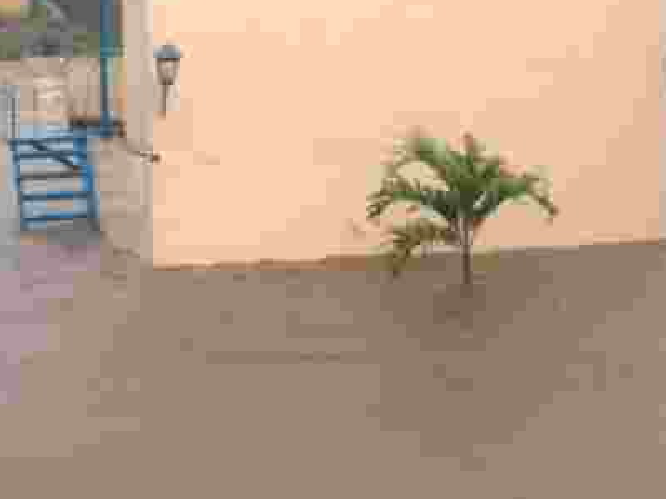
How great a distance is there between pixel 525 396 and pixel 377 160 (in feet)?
17.3

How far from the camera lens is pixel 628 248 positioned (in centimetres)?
1555

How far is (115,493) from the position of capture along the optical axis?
27.5 ft

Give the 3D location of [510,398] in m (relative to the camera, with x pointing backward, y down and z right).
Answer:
(-10.11, 1.02, 1.22)

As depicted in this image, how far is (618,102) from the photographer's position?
50.7 ft

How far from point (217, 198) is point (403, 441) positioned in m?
5.97

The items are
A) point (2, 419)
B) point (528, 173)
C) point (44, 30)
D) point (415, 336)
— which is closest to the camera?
point (2, 419)

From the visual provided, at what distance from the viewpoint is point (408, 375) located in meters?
10.8

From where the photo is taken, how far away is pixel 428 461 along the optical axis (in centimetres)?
879

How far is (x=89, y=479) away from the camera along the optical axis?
8636 millimetres

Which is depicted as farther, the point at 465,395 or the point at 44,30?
the point at 44,30

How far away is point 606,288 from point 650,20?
344cm

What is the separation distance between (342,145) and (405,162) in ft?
4.58

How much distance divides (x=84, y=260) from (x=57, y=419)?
19.5 feet

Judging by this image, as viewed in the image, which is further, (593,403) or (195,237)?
(195,237)

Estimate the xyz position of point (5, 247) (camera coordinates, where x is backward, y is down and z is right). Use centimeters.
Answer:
(-1673, -4, -362)

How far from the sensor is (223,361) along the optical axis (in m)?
11.3

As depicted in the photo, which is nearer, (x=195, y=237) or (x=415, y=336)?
(x=415, y=336)

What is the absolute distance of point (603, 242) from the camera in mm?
15685

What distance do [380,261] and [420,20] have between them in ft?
8.15

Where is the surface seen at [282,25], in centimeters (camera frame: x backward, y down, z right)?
(-1451, -221, -50)

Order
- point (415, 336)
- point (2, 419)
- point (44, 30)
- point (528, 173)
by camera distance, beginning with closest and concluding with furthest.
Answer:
point (2, 419) → point (415, 336) → point (528, 173) → point (44, 30)

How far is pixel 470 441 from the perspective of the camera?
915cm
